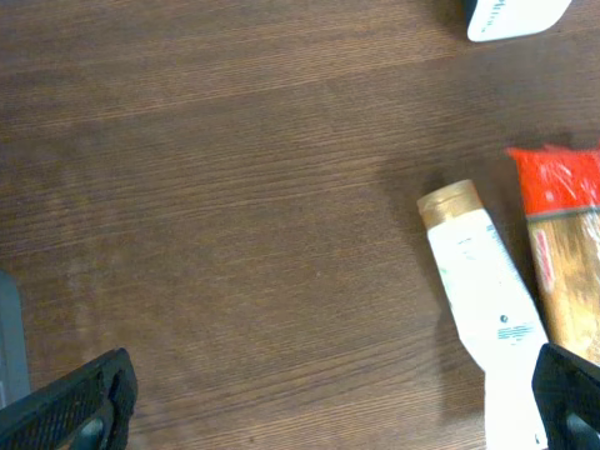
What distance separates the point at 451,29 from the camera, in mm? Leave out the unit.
378

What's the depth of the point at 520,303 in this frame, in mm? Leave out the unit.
295

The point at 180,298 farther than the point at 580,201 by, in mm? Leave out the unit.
63

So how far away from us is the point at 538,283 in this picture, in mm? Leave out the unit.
331

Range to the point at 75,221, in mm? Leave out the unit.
369

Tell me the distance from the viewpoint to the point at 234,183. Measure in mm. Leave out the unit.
366

